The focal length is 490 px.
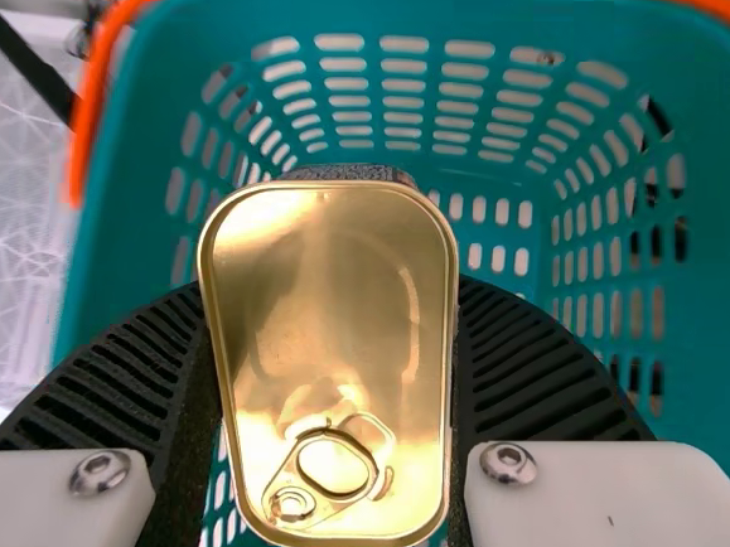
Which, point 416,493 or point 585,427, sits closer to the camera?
point 585,427

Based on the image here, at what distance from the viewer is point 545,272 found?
36.2 centimetres

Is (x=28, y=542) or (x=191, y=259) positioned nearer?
(x=28, y=542)

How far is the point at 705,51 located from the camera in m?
0.197

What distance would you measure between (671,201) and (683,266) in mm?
34

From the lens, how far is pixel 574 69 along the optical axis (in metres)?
0.245

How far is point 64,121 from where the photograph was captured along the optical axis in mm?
388

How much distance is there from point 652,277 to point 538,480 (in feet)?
0.682

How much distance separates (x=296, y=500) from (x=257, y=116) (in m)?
0.238

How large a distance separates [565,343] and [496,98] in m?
0.224

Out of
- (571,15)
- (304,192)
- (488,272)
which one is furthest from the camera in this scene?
(488,272)

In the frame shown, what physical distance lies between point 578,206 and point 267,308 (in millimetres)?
273

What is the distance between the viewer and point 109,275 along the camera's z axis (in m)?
0.196

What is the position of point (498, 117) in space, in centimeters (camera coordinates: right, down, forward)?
(8.4, -9.8, 30.7)

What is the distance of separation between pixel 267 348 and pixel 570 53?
213 millimetres

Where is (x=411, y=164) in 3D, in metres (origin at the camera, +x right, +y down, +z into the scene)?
(0.036, -0.084, 0.381)

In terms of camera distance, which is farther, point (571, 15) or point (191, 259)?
point (191, 259)

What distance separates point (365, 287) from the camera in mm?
108

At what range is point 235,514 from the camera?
0.338 metres

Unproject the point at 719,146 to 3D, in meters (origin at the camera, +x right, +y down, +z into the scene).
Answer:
(0.144, -0.051, 0.195)

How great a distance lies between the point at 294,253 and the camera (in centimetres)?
10.6

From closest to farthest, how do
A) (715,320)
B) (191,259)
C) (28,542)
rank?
(28,542) → (715,320) → (191,259)

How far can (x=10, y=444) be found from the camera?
3.07 inches
